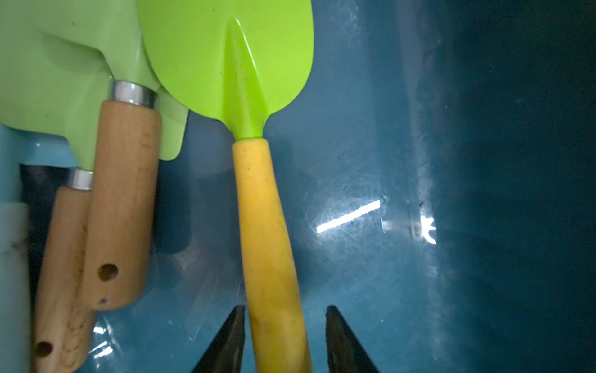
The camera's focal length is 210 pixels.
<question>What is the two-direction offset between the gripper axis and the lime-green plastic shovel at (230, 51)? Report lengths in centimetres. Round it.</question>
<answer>It's 2 cm left and 9 cm up.</answer>
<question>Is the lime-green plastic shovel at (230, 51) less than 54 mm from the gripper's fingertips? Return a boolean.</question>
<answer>false</answer>
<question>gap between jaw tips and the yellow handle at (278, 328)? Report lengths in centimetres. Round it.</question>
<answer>Around 2 cm, I'd say.</answer>
